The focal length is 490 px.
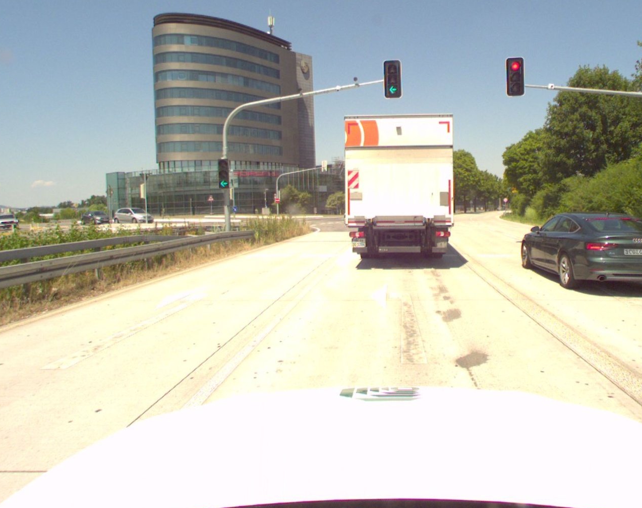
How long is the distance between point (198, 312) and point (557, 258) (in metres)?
6.46

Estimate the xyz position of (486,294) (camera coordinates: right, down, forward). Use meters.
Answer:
(2.85, 0.67, 8.19)

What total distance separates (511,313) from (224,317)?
4.05m

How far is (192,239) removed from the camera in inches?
571

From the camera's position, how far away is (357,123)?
11.2 m

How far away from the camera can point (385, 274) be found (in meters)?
10.9

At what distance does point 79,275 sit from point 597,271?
949 centimetres

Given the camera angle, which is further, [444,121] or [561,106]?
[561,106]

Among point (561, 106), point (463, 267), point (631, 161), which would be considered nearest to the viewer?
point (463, 267)

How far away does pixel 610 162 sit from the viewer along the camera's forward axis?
38.1 m

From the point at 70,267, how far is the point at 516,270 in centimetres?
911

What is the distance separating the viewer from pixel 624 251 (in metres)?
7.63

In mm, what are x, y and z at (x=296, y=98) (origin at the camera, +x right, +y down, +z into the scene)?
(-840, -5828, 18193)

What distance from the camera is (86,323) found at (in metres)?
7.12

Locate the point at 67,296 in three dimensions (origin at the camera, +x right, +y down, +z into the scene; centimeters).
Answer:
(-421, 66, 891)

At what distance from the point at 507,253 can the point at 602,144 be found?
100 ft

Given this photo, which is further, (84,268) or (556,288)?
(84,268)

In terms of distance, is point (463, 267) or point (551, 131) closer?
point (463, 267)

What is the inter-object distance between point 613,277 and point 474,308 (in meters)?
2.64

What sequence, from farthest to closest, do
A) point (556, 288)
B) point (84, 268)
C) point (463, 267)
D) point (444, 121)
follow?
point (463, 267) → point (444, 121) → point (84, 268) → point (556, 288)

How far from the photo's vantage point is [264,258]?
14.9 m

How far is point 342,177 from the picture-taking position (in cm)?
1119

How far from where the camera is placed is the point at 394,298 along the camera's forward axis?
26.6 feet
